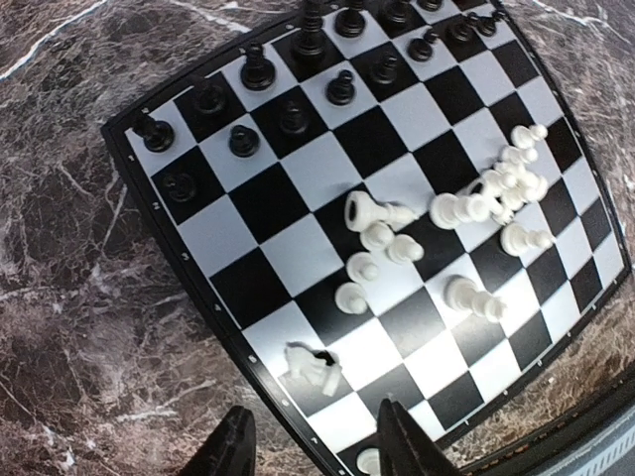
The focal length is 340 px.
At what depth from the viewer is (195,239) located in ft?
0.560

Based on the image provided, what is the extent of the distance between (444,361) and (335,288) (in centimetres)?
8.0

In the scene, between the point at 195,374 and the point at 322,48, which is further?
the point at 195,374

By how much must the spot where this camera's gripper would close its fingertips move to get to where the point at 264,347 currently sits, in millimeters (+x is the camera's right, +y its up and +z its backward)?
(-26, -3, -81)

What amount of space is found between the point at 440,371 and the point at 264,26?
0.225 m

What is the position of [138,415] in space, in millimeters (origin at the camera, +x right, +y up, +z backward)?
(-113, -116, -186)

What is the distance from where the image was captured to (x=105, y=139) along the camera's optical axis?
16.7 cm

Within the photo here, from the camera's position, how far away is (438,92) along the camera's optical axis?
176 millimetres

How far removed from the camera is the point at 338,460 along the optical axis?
0.177 metres

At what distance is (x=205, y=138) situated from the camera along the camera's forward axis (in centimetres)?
17.0

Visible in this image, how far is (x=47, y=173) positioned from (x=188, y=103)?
0.377 feet

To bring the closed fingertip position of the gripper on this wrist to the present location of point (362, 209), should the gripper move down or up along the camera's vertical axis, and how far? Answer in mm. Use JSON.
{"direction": "up", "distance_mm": 68}

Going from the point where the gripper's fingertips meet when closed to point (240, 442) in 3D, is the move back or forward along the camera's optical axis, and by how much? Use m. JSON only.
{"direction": "back", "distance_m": 0.017}

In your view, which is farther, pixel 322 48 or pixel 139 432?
pixel 139 432

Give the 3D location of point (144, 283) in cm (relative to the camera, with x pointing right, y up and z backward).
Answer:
(-9.8, -2.6, -18.6)

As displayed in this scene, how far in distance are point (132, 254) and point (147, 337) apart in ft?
0.168

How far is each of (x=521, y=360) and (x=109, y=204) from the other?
27.8cm

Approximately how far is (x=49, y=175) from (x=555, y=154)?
33.9 cm

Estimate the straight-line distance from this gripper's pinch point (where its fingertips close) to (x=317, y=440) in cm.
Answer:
10.5

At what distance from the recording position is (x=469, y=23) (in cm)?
16.5

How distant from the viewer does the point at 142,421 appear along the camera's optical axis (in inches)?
7.33

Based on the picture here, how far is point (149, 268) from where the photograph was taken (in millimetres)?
186

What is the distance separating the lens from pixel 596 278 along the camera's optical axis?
18.6 centimetres

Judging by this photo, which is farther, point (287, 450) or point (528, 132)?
point (287, 450)

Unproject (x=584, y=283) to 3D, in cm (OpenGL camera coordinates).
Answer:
(19.5, -3.1, -18.5)
